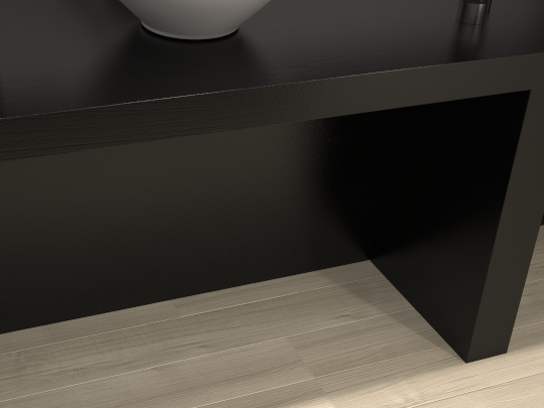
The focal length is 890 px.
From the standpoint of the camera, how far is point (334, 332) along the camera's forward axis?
7.88 feet

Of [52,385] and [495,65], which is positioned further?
[52,385]

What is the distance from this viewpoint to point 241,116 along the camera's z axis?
1663 millimetres

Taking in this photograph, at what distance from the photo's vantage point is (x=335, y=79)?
67.4 inches

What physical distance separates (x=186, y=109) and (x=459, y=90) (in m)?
0.60

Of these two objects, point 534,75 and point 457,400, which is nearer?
point 534,75

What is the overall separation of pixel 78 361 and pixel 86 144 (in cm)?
84

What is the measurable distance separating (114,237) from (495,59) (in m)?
1.02

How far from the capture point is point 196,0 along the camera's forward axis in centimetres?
166

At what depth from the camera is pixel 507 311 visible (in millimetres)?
2316

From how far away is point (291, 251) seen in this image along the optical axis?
8.38ft

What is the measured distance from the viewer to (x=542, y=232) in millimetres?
2929

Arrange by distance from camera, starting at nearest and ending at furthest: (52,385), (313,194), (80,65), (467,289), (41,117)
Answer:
(41,117) < (80,65) < (52,385) < (467,289) < (313,194)

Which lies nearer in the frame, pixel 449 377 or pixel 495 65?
pixel 495 65

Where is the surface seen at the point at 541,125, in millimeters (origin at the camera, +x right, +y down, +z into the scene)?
(591, -176, 2027)

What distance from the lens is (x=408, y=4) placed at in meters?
2.12

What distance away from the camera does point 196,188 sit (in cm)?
230

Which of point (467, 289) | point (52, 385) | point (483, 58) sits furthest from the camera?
point (467, 289)

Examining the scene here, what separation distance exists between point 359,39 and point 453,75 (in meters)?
0.21

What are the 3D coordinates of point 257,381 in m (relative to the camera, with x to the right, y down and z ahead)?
(-0.04, 0.43, 2.22)

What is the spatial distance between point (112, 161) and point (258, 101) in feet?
2.01

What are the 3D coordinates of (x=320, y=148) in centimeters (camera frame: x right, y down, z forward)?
(13, -15, 241)

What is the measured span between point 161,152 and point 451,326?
34.3 inches
